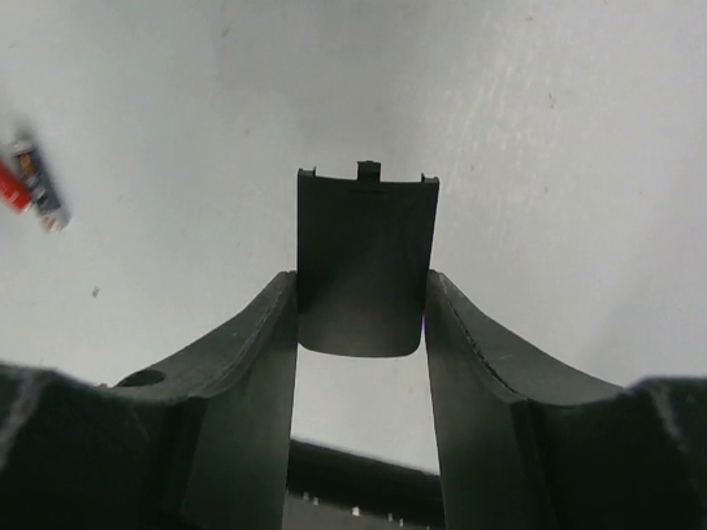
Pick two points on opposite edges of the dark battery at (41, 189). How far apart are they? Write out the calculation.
Actual span ~ 4.4 cm
Opposite edges: (18, 138), (59, 229)
Span in the image = sqrt((59 - 18)**2 + (229 - 138)**2) = 100 px
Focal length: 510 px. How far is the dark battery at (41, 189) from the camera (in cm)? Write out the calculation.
Distance from the camera = focal length * actual span / span in the image = 510 * 4.4 / 100 = 22.4 cm
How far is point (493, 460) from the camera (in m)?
0.07
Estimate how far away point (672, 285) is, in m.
0.23
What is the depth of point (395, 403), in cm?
27.1
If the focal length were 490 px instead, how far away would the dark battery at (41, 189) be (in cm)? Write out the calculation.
Distance from the camera = focal length * actual span / span in the image = 490 * 4.4 / 100 = 21.6 cm
